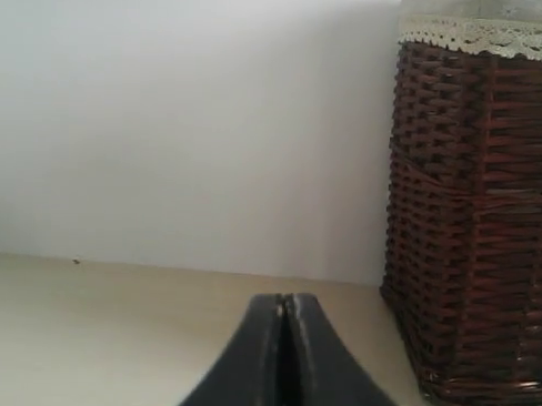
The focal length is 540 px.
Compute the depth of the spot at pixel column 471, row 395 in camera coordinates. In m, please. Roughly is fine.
0.48 m
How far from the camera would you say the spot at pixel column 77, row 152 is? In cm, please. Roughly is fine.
68 cm
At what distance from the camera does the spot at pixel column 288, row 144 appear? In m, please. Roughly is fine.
0.66 m
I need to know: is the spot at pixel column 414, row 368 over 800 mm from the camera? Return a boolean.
false
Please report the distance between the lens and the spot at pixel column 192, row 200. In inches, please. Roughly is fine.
27 in
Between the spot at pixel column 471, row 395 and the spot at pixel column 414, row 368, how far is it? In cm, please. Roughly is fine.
7 cm
